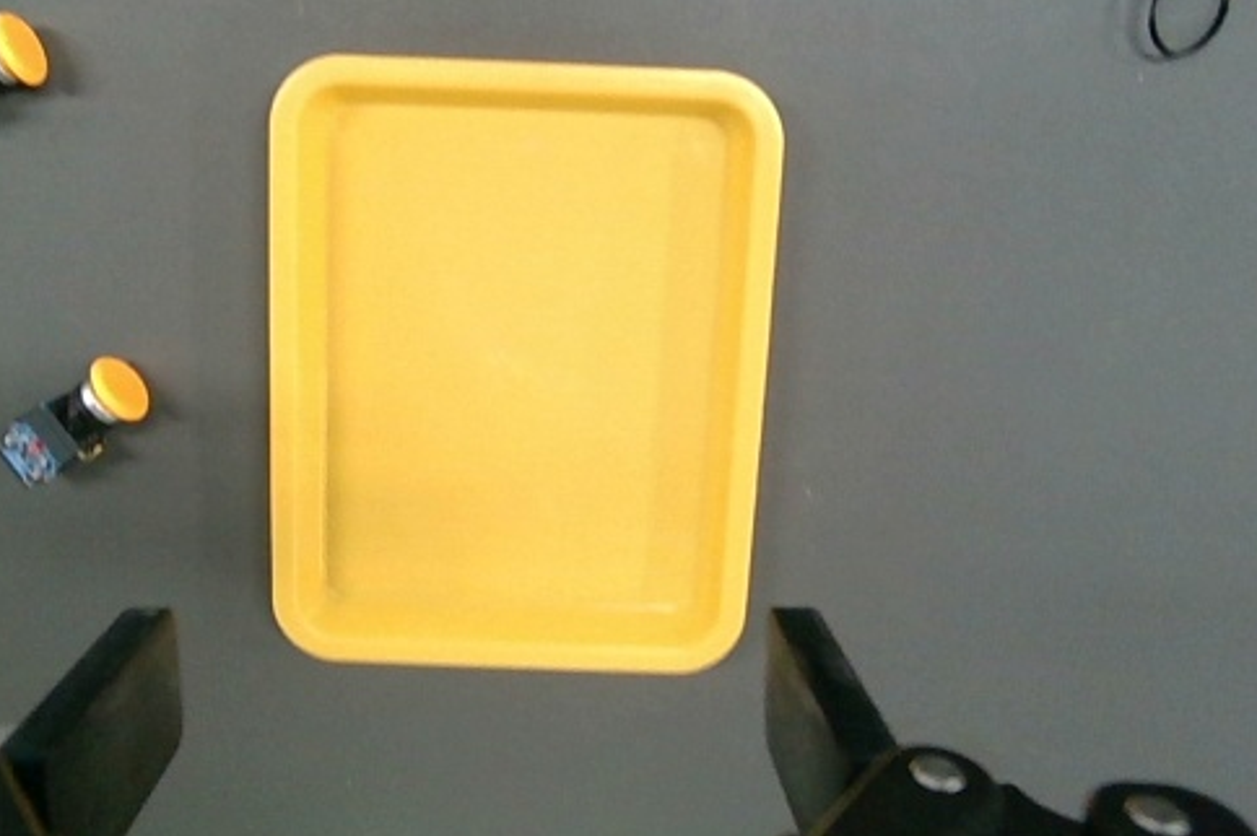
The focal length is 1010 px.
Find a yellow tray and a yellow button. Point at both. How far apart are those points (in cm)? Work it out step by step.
Yellow tray: pixel (525, 253), depth ≈ 55.5 cm
Yellow button: pixel (115, 382), depth ≈ 55.1 cm
Gap across the image ≈ 23.7 cm
Depth gap = 55.5 - 55.1 = 0.4 cm
Total distance = √(gap across the image² + depth gap²) = √(23.7² + 0.4²) = 23.7 cm
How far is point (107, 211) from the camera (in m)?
0.558
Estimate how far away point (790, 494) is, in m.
0.580
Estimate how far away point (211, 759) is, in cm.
61.2
